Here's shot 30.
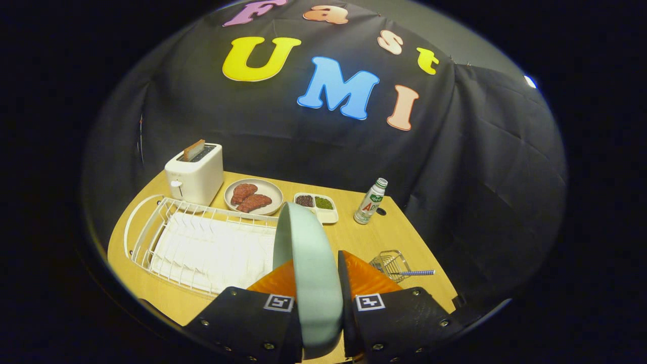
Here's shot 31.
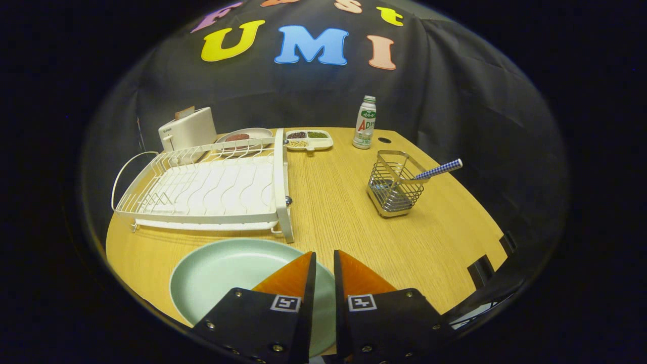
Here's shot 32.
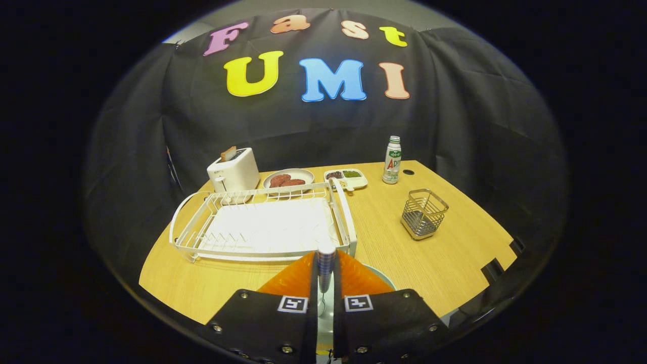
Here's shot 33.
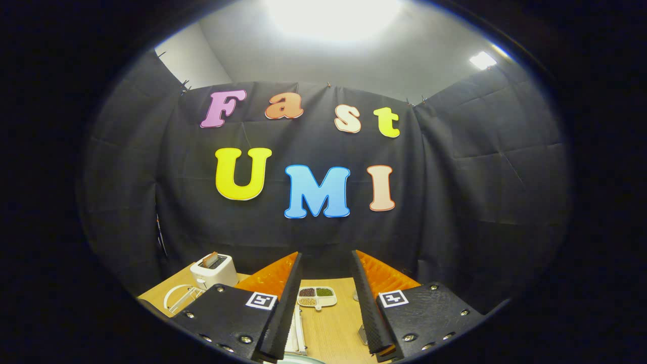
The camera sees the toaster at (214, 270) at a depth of 416 mm.
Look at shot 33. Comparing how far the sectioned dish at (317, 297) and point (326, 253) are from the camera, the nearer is the sectioned dish at (317, 297).
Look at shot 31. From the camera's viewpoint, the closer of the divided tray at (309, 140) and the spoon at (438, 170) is the spoon.
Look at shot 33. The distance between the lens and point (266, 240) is 763 mm.
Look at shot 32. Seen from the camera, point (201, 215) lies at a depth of 441 mm.
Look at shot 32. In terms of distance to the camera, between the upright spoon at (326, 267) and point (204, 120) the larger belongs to point (204, 120).
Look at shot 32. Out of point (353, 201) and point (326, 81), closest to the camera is point (353, 201).
